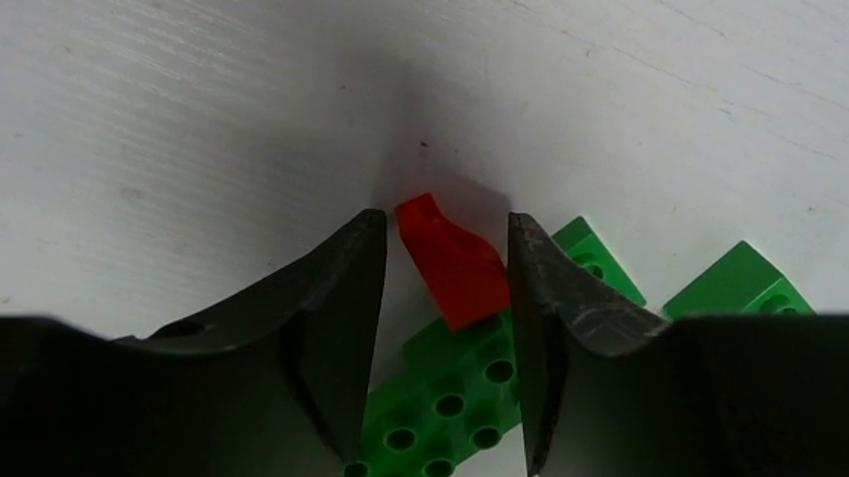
Which of the small red lego at pixel (x=462, y=269) or the small green brick at pixel (x=742, y=283) would a right-to-left scan of the image pass over first? Answer: the small green brick
Which side of the small red lego at pixel (x=462, y=269), right or left from the camera's view, is farther from the small green brick at pixel (x=742, y=283) for a hand to reach in? Answer: left
